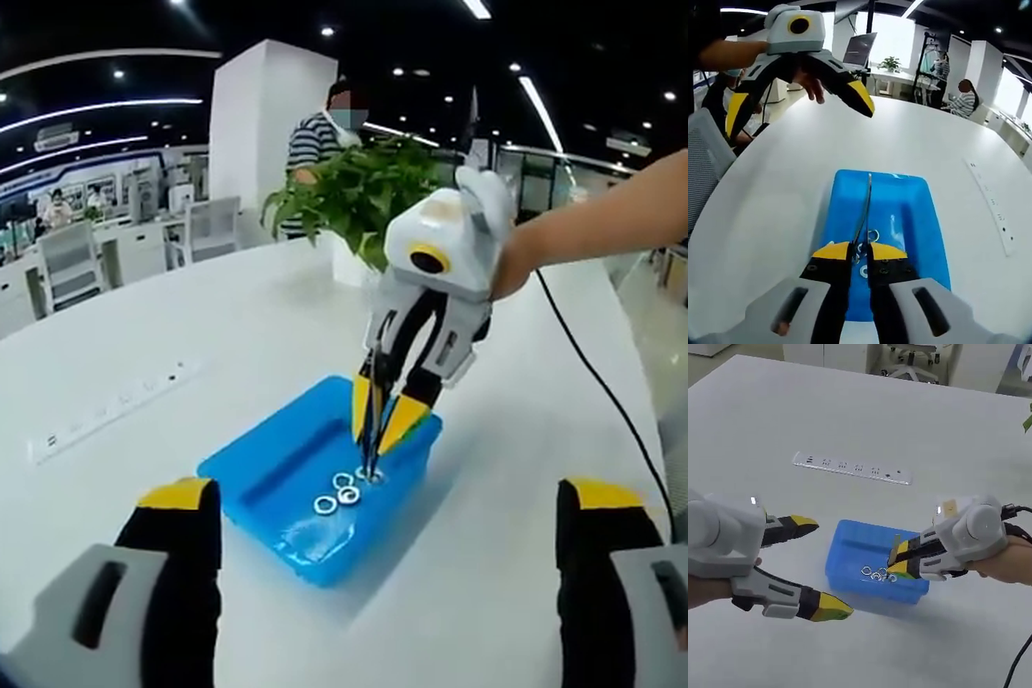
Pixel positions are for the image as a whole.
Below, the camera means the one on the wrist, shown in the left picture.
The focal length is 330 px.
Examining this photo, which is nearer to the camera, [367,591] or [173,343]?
[367,591]

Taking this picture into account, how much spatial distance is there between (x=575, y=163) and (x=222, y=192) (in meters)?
5.66

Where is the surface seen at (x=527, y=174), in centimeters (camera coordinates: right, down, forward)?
(325.0, -311.3, 474.5)

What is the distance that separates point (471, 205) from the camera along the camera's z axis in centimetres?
18.2

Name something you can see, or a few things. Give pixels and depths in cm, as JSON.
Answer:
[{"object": "tweezers", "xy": [372, 437], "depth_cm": 23.0}, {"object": "container", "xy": [272, 460], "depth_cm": 27.5}, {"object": "plant", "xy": [351, 195], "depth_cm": 57.4}, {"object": "washers", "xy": [343, 496], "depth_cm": 25.1}]

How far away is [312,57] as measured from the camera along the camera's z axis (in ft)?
8.37

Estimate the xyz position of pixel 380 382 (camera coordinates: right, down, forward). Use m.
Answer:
(0.026, 0.028, 0.236)

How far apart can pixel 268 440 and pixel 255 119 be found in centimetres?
324.8

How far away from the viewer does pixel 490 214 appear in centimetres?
17.3

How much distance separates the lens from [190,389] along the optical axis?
388 mm

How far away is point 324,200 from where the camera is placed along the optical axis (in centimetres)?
60.7

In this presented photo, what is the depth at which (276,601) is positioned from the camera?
171mm

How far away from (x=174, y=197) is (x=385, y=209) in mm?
3267

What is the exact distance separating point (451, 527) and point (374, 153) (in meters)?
0.67

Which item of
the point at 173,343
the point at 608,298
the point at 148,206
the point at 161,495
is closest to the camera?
the point at 161,495

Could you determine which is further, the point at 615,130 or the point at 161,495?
the point at 615,130

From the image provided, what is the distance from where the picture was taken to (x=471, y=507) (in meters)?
0.24

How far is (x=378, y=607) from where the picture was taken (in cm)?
16.7
